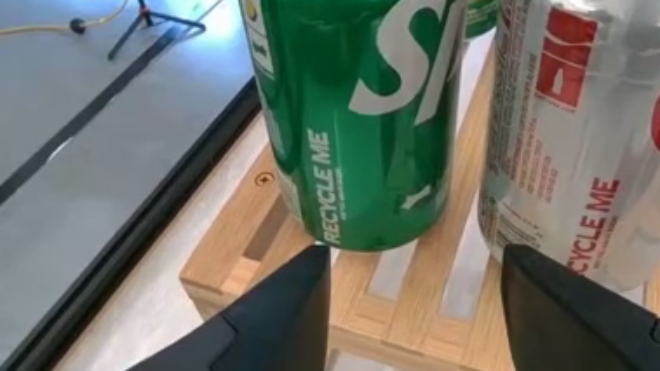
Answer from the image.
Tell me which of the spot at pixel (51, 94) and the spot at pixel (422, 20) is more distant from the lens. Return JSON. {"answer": "spot at pixel (51, 94)"}
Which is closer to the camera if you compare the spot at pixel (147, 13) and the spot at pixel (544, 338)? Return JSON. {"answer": "spot at pixel (544, 338)"}
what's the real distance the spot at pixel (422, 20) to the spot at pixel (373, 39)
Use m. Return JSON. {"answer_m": 0.013}
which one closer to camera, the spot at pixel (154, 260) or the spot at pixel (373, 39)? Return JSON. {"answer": "spot at pixel (373, 39)"}
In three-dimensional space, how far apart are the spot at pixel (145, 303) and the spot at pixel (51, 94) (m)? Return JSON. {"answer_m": 1.919}
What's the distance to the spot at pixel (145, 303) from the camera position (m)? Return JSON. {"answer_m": 0.411}
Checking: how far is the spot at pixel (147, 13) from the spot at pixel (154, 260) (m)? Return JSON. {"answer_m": 2.220}
